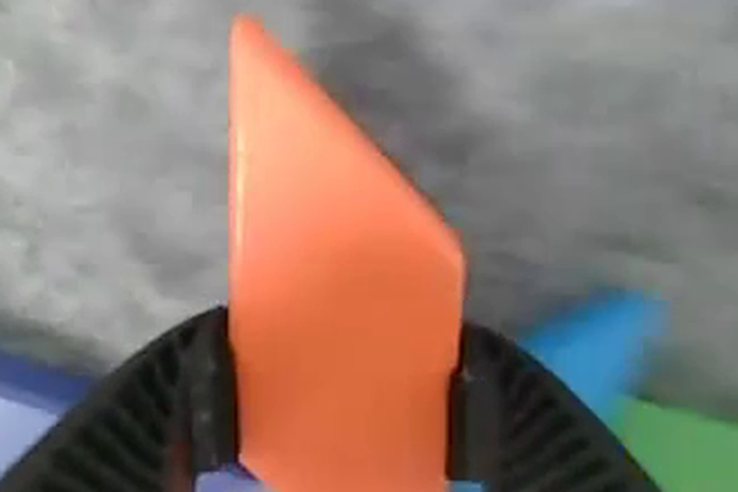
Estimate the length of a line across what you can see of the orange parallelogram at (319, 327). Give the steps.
Real span ≈ 2.5 cm
Edges: (229, 327), (461, 327)
Apparent span = 461 − 229 = 232 px
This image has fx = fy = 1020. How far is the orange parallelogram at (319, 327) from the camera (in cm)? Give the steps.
Distance = focal length × real span ÷ apparent span = 1020 × 2.5 ÷ 232 = 11.0 cm
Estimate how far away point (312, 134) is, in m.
0.10
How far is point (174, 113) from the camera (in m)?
0.12
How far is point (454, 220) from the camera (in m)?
0.13
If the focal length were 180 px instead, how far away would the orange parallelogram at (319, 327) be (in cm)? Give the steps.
Distance = focal length × real span ÷ apparent span = 180 × 2.5 ÷ 232 = 1.9 cm
